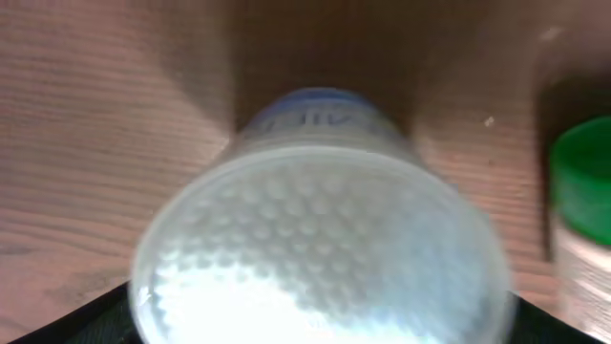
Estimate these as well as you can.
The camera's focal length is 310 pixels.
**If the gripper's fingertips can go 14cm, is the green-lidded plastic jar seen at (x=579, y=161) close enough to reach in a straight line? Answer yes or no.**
yes

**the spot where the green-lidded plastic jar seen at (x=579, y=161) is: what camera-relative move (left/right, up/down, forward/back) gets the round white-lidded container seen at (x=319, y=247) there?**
9.3cm right, then 2.0cm up, then 4.0cm forward

